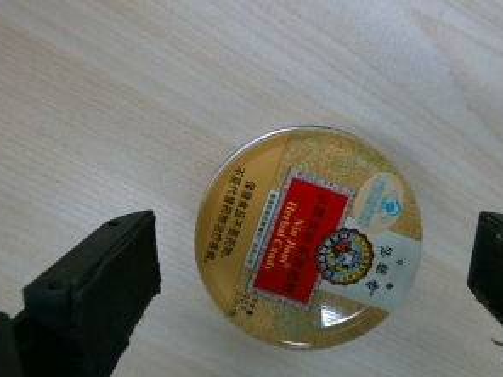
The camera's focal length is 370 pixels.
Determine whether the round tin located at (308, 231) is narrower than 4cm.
no
